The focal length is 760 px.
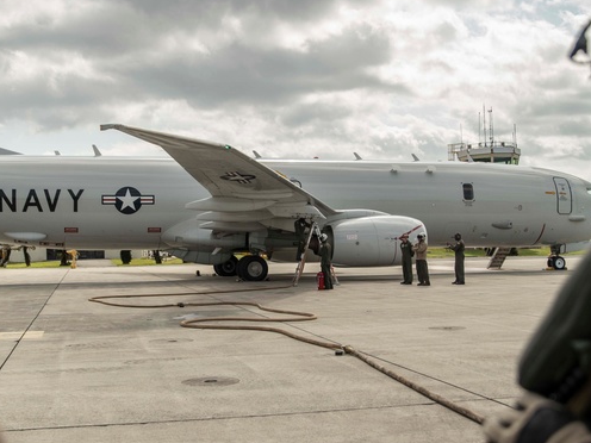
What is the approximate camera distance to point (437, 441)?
4.37m

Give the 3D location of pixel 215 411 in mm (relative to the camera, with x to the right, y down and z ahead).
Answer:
(-546, 1285, 5088)

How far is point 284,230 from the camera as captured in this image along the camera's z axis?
18.4 m

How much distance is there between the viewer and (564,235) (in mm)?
21199

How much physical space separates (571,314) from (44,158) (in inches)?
711

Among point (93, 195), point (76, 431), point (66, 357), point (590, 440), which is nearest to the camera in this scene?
point (590, 440)

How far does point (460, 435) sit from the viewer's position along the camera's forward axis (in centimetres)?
448

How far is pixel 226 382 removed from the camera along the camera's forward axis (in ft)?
19.9

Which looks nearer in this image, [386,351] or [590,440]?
[590,440]

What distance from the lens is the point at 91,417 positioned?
499 cm

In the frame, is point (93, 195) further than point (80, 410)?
Yes

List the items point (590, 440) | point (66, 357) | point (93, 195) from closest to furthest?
1. point (590, 440)
2. point (66, 357)
3. point (93, 195)

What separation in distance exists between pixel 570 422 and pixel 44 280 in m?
21.4

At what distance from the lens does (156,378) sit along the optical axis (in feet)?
20.7

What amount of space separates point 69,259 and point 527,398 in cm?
5095

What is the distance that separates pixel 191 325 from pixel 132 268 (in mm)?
23218

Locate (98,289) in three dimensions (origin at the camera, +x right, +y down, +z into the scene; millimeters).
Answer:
(-4431, 1540, 16827)

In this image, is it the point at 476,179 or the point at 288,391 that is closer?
the point at 288,391

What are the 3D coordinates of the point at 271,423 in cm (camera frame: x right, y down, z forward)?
(-16, 127, 476)

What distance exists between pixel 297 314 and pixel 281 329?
1701 mm

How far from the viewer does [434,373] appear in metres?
6.30

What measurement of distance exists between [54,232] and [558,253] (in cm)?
1519

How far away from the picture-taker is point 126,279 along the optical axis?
21.7 metres
